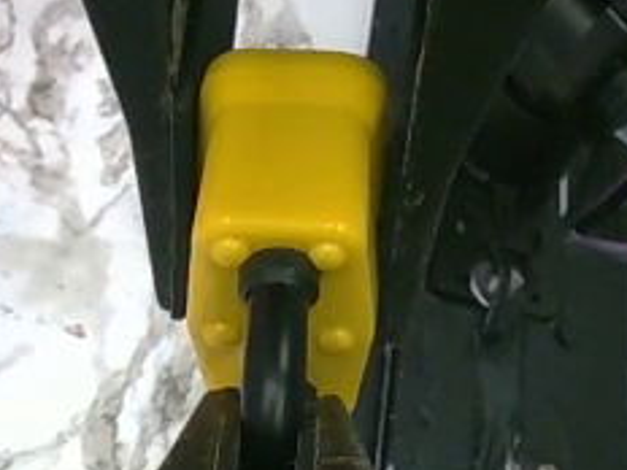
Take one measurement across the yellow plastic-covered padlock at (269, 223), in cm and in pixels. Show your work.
True span ≈ 2.3 cm
Endpoints: (195, 220), (373, 229)
Apparent span = √((373 - 195)² + (229 - 220)²) = 178 px
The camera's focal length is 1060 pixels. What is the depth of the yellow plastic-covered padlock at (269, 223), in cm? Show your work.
Distance = focal length · true span / apparent span = 1060 · 2.3 / 178 = 13.7 cm
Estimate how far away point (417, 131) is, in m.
0.148
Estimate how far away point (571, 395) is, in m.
0.517
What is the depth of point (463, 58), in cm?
13.9
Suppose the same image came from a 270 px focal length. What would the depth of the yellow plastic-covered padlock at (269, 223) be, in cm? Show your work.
Distance = focal length · true span / apparent span = 270 · 2.3 / 178 = 3.5 cm
